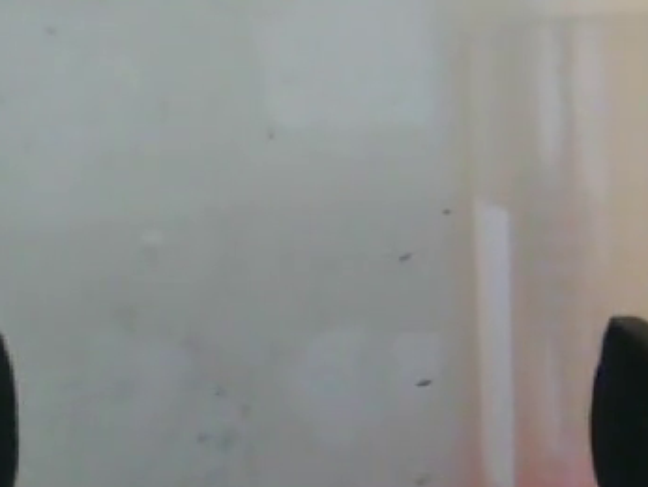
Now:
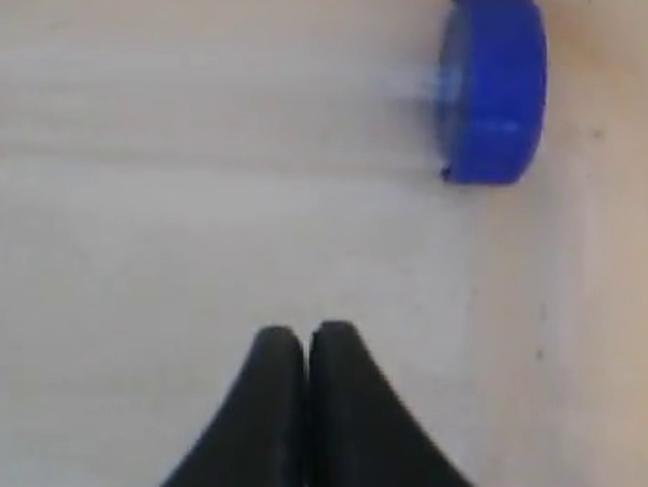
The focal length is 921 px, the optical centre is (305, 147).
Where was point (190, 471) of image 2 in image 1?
on the gripper
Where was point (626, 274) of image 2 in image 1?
out of view
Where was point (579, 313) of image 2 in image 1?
out of view
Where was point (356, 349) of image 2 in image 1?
on the gripper
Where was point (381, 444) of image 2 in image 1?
on the gripper
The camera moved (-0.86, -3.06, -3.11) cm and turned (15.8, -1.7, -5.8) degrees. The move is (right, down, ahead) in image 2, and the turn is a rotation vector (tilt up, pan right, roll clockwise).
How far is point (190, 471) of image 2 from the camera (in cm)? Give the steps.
In image 1: it moves with the camera, so can't triangulate
Estimated depth ≈ 8.4 cm
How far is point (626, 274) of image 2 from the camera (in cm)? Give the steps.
In image 1: out of view, so can't triangulate
Estimated depth ≈ 17.9 cm
